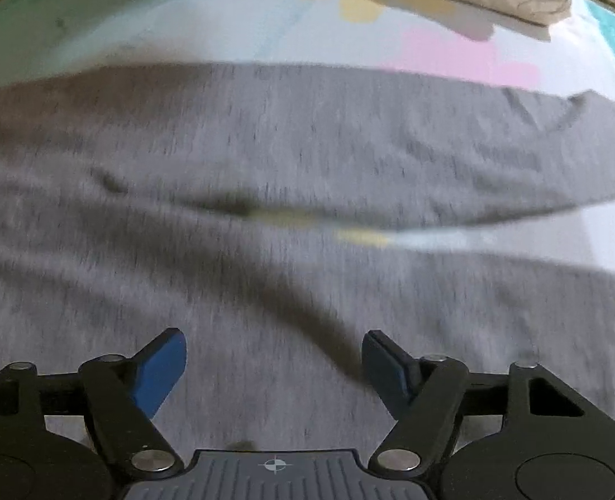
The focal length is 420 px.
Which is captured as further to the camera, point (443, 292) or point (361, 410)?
point (443, 292)

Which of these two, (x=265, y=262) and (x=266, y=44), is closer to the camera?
(x=265, y=262)

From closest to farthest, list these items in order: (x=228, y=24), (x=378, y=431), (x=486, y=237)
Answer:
(x=378, y=431) → (x=486, y=237) → (x=228, y=24)

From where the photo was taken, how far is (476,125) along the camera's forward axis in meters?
0.334

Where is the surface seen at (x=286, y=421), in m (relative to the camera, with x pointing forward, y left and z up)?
(0.184, 0.009, -0.081)

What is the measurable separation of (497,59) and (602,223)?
9.63 inches

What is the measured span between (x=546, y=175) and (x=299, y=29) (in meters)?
0.301

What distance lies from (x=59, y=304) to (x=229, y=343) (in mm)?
100

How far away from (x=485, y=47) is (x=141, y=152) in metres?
0.416

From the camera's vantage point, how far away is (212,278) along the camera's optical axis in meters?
0.218

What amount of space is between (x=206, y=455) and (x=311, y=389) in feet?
0.448

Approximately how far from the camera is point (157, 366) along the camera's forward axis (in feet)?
0.356

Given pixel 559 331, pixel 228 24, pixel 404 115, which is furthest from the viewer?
pixel 228 24

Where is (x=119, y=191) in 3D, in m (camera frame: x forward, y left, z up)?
(0.248, 0.123, 0.038)

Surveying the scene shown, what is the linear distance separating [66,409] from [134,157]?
0.770 ft

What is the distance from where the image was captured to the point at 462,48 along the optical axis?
0.422 metres

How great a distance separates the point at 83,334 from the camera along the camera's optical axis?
0.636ft

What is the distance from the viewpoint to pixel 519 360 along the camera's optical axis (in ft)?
0.679

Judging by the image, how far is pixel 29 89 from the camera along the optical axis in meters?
0.332

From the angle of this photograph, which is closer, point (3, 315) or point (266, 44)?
point (3, 315)

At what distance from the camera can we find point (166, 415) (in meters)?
0.180

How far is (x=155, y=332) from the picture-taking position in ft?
0.658

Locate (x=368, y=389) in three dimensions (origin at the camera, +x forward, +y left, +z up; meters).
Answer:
(0.196, -0.031, -0.069)
